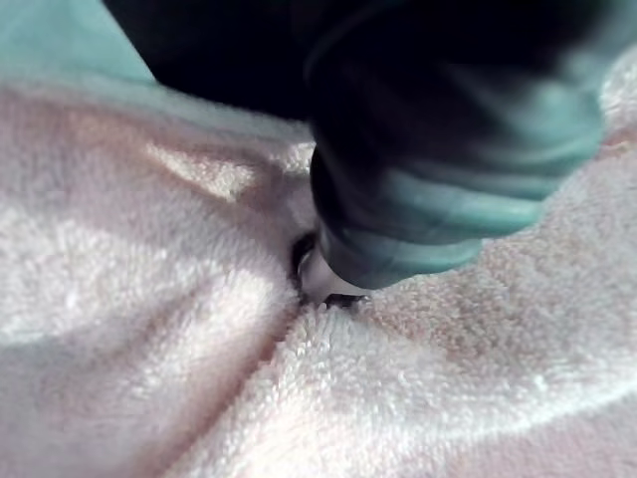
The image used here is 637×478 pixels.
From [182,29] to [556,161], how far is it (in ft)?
0.461

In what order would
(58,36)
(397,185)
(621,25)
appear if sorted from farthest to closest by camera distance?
(58,36) → (397,185) → (621,25)

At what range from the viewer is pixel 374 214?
70 millimetres

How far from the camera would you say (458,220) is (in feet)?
0.217

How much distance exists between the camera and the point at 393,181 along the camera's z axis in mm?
62

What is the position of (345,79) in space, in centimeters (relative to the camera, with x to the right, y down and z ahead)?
(0.4, -3.2, 5.7)

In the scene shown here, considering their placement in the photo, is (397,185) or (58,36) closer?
(397,185)

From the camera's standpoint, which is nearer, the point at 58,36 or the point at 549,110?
the point at 549,110

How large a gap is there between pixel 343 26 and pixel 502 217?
0.163 feet

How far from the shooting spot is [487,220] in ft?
0.218

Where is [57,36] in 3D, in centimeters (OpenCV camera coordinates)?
(-9.1, -7.2, 10.0)

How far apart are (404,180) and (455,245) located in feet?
0.082

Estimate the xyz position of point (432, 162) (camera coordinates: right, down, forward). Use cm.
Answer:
(2.0, -1.6, 5.7)

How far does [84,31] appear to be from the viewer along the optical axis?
0.102m

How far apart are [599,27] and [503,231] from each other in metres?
0.040

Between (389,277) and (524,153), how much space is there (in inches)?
1.48

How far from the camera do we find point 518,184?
5.9 centimetres

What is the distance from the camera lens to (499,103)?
0.156 feet

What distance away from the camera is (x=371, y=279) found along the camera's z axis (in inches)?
3.06

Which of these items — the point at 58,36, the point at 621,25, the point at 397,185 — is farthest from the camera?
the point at 58,36

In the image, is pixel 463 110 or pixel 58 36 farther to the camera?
pixel 58 36

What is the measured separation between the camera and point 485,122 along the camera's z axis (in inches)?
1.95

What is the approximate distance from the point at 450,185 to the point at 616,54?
0.029 m
